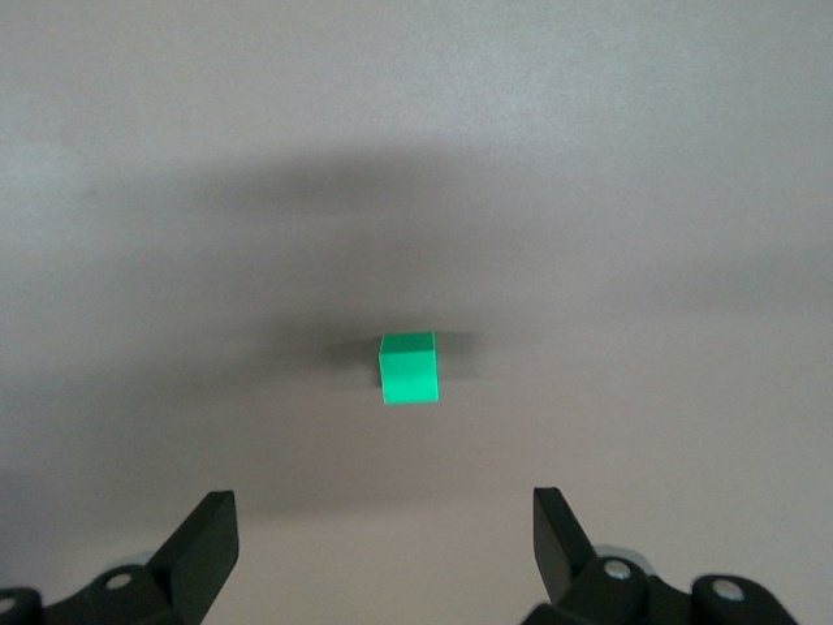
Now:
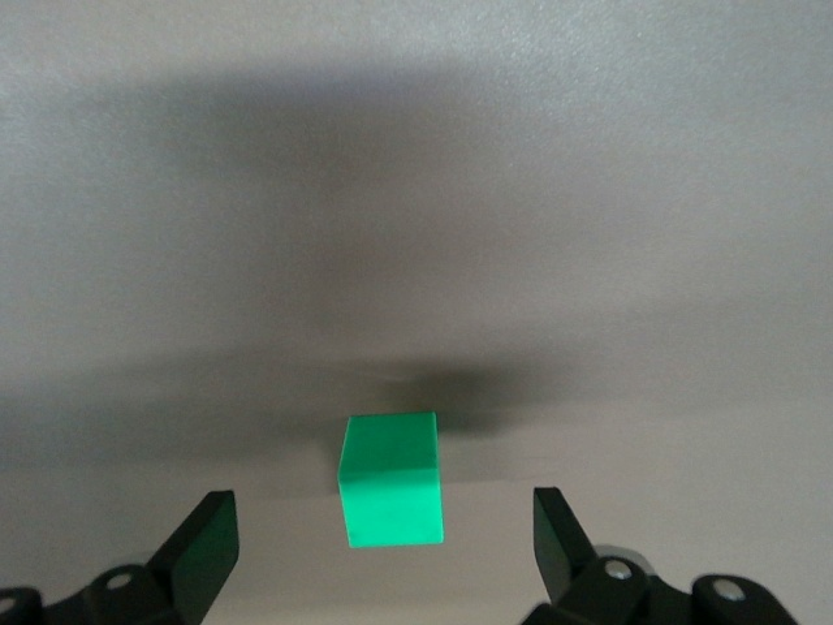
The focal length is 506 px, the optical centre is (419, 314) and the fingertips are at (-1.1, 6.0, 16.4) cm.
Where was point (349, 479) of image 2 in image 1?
[386, 353]
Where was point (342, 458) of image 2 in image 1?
[380, 350]
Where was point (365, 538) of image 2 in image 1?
[393, 396]
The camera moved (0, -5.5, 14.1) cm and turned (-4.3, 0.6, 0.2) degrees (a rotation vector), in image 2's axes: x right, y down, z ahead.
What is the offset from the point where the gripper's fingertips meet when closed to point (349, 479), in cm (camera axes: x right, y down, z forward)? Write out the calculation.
Same point in image 1: (386, 353)
Lens distortion: small
Corrected for the turn = (386, 353) rotated by (4.3, -0.6, -0.2) degrees = (381, 315)
Disparity in y = 315 - 479 = -164 px
Pixels from centre = 315 - 314 = 1 px
Depth = (focal length · move down - pixels from centre · move ahead) / disparity = (506 · (-5.5) - 1 · 14.1) / (-164) = (-2783 - 14.1) / (-164) = -2797.1 / (-164) = 17.1 cm
Right of the camera = (x - centre x) · depth / focal length = (349 - 419) · 17.1 / 506 = -2.4 cm
Down from the camera = (y - centre y) · depth / focal length = (479 - 314) · 17.1 / 506 = 5.6 cm
Offset = (right, down, depth) - fingertips = (-2.4, 5.6, 17.1) - (-1.1, 6.0, 16.4) = (-1.3, -0.4, 0.7) cm
Is that point where the fingertips would close? maybe
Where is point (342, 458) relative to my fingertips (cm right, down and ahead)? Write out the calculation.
Same point in image 1: (380, 350)
Lens distortion: small
Corrected for the turn = (380, 350) rotated by (4.3, -0.6, -0.2) degrees = (375, 312)
Disparity in y = 312 - 458 = -146 px
Pixels from centre = 312 - 314 = -2 px
Depth = (focal length · move down - pixels from centre · move ahead) / disparity = (506 · (-5.5) - (-2) · 14.1) / (-146) = (-2783 - (-28.2)) / (-146) = -2754.8 / (-146) = 18.9 cm
Right of the camera = (x - centre x) · depth / focal length = (342 - 419) · 18.9 / 506 = -2.9 cm
Down from the camera = (y - centre y) · depth / focal length = (458 - 314) · 18.9 / 506 = 5.4 cm
Offset = (right, down, depth) - fingertips = (-2.9, 5.4, 18.9) - (-1.1, 6.0, 16.4) = (-1.8, -0.6, 2.5) cm
Is that point where the fingertips would close? no
